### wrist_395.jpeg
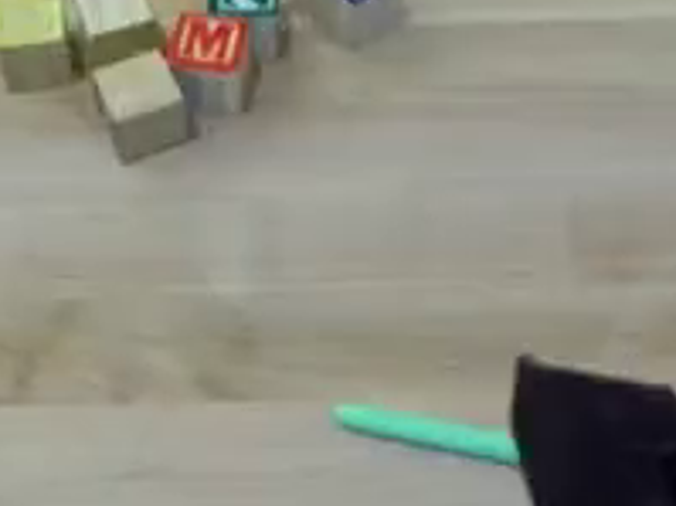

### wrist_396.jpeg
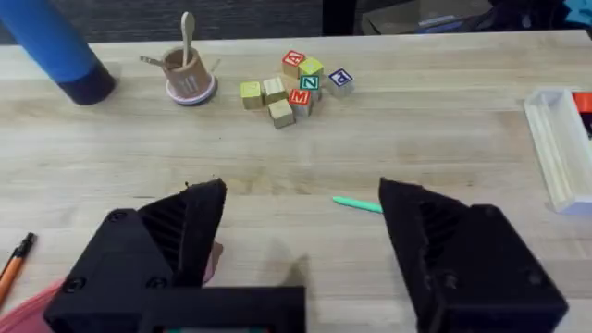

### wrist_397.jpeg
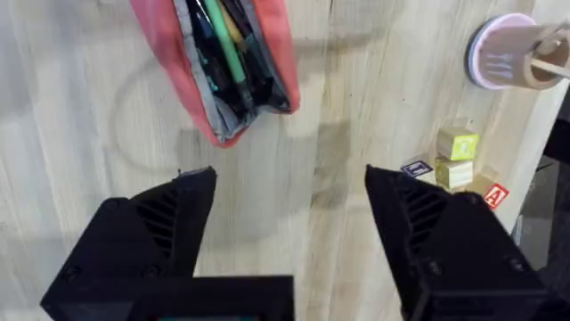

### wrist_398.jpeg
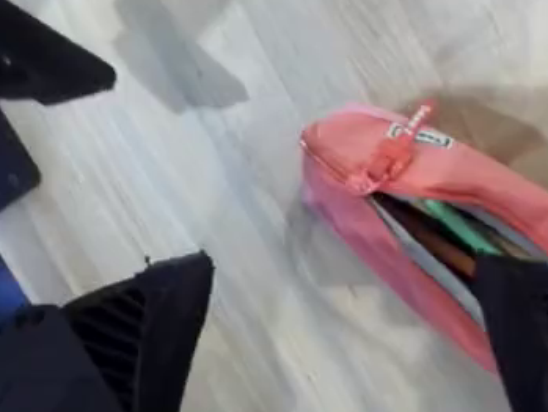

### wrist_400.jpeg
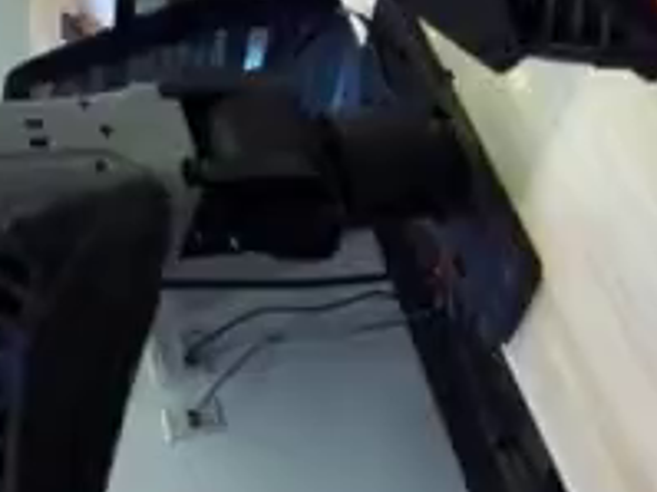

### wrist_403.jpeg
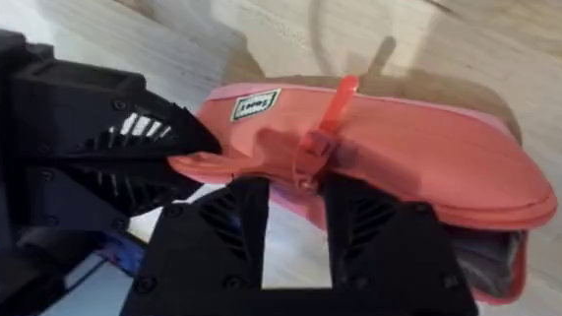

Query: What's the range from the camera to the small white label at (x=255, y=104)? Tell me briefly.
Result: 236 mm from the camera.
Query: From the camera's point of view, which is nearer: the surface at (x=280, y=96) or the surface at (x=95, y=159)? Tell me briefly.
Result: That's the surface at (x=95, y=159).
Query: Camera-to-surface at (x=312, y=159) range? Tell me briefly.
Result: 204 mm, roughly.
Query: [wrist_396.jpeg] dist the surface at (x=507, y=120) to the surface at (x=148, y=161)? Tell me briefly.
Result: Best guess: 551 mm.
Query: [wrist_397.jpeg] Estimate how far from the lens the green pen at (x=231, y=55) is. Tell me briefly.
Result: Close to 276 mm.
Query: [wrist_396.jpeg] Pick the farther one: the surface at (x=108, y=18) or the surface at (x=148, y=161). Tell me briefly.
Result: The surface at (x=108, y=18), by depth.
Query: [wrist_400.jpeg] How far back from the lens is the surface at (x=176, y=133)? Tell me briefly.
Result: 546 mm, roughly.
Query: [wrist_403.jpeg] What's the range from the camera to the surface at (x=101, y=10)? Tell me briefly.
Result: The camera is 294 mm from the surface at (x=101, y=10).
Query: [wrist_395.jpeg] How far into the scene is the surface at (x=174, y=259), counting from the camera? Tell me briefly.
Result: About 495 mm from the camera.
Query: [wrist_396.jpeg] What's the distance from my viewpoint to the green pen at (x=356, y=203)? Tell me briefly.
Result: 456 mm.
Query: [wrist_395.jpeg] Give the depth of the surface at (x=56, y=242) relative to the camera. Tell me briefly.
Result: Approximately 497 mm.
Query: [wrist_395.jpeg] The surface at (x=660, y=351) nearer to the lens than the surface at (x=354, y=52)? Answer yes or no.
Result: Yes
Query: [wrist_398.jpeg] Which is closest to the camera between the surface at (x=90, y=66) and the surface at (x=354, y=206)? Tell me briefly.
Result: It looks like the surface at (x=90, y=66) is nearer.
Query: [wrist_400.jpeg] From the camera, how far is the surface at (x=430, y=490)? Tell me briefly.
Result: Around 2695 mm.
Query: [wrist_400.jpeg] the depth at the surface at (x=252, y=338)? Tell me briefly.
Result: That's 2782 mm.
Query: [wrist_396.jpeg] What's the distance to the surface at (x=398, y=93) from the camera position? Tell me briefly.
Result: 554 mm or so.
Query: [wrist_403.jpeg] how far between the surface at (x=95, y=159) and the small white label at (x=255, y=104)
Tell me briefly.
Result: Estimated: 99 mm.
